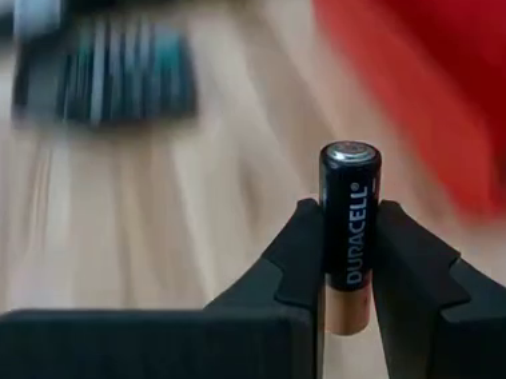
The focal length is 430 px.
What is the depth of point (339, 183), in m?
0.088
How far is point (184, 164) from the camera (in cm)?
36.2
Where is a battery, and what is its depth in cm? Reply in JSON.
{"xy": [350, 159], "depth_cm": 8.7}
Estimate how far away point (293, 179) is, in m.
0.345
